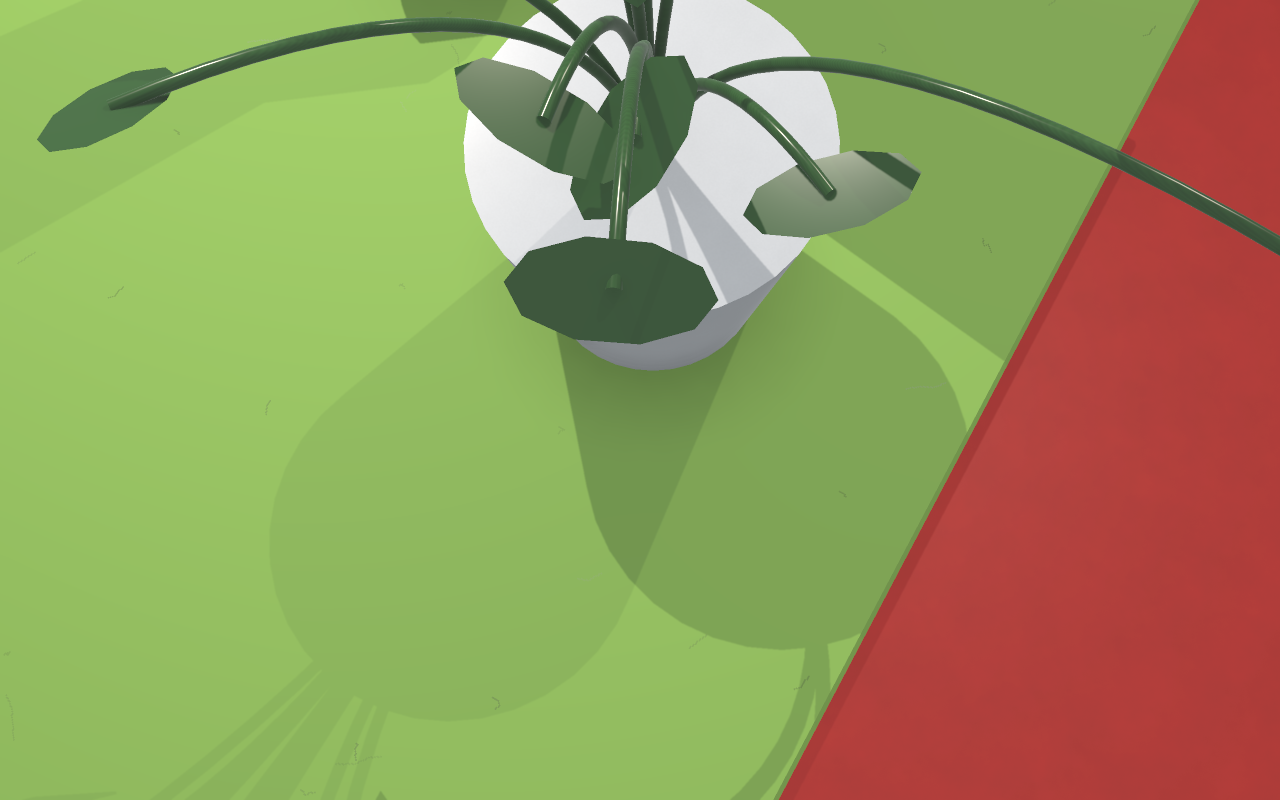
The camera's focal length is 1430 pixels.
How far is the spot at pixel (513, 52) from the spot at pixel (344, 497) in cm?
Around 20.5 cm, point to point.
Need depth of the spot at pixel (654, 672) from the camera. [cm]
The camera is 58.9 cm from the spot at pixel (654, 672).
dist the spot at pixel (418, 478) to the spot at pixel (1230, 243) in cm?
Roughly 129.9 cm in a straight line.
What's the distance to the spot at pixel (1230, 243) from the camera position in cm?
The spot at pixel (1230, 243) sits about 163.7 cm away.
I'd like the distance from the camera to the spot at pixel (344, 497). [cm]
The depth is 61.2 cm.
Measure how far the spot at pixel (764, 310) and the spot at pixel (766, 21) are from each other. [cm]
Roughly 14.2 cm in a straight line.
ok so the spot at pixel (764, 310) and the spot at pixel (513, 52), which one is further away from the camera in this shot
The spot at pixel (764, 310) is deeper.
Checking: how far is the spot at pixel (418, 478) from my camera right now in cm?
The spot at pixel (418, 478) sits about 61.4 cm away.
